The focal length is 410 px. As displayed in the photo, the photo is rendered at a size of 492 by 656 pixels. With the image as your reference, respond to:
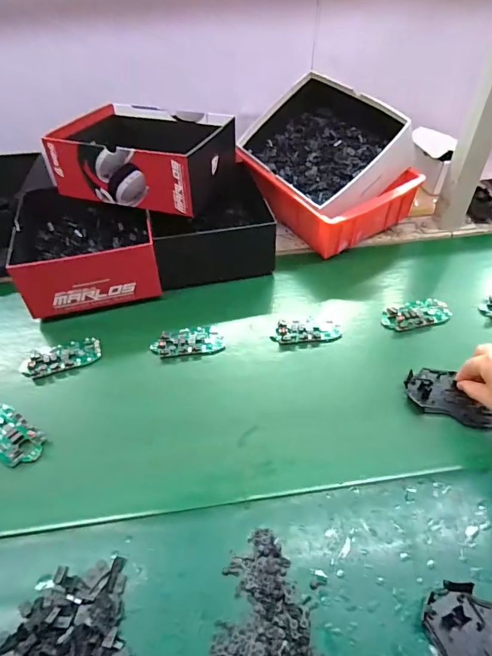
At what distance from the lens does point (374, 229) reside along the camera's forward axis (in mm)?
691

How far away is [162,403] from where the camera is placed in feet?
1.631

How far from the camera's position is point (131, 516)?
40.4 centimetres

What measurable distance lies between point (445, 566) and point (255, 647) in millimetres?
179

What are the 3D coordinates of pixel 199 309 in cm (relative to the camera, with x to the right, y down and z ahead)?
(-7.1, -2.8, 61.4)

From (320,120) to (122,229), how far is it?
0.395m

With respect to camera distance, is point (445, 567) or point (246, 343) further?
point (246, 343)

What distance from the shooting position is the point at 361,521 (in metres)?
0.392

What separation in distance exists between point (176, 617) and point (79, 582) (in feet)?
0.295

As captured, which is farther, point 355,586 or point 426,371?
point 426,371

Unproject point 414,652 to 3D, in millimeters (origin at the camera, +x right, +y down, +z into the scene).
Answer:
(133, 256, 322)

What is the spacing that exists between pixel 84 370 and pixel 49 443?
0.109 meters

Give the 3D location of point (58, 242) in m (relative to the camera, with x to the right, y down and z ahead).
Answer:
(-0.311, -0.142, 0.674)

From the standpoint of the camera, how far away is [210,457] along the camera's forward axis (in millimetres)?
444

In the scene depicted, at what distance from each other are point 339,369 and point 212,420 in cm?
17.8

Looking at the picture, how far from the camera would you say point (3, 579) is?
36.3 centimetres

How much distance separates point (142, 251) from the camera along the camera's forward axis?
563 millimetres

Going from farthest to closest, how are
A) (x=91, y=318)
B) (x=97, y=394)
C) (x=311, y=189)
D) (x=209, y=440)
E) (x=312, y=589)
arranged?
(x=311, y=189) > (x=91, y=318) > (x=97, y=394) > (x=209, y=440) > (x=312, y=589)

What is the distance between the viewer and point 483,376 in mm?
422

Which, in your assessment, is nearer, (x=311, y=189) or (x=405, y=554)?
(x=405, y=554)

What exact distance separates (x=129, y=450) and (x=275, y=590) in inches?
8.18

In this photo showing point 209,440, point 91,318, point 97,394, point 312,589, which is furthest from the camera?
point 91,318

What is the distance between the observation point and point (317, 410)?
0.487 m
